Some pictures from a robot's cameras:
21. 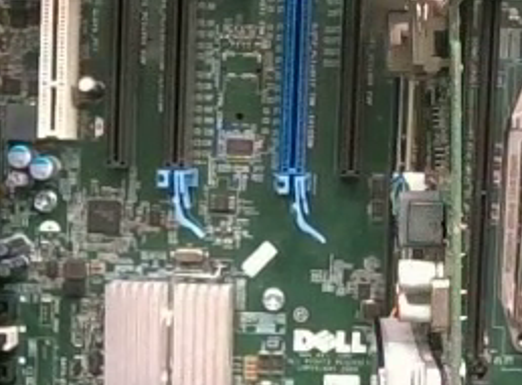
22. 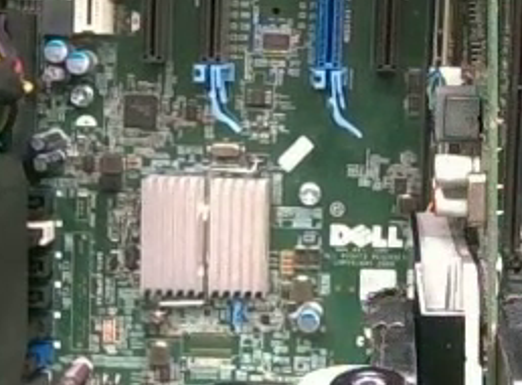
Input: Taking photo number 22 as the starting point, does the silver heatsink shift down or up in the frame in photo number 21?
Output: Down.
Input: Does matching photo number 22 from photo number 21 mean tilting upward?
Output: No.
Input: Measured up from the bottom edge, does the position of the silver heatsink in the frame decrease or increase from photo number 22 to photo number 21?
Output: Decrease.
